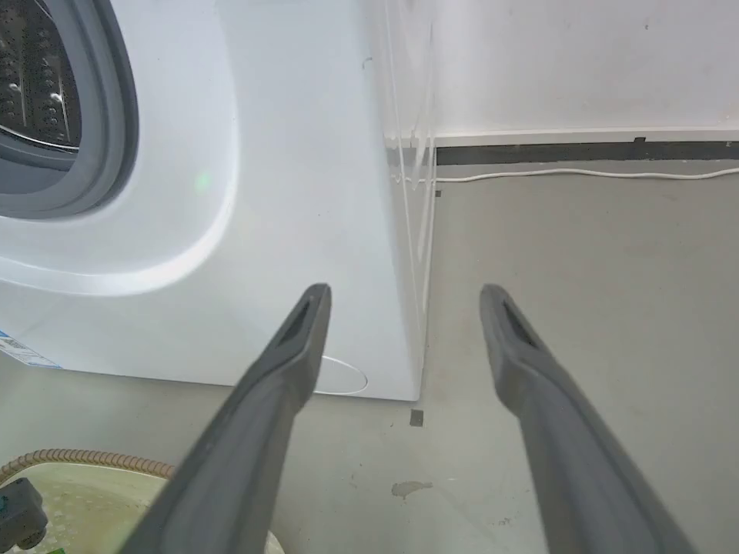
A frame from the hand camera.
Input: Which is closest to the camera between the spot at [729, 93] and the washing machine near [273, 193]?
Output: the washing machine near [273, 193]
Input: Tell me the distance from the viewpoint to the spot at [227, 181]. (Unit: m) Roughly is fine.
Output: 0.25 m
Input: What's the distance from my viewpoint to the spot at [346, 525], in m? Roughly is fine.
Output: 0.42 m
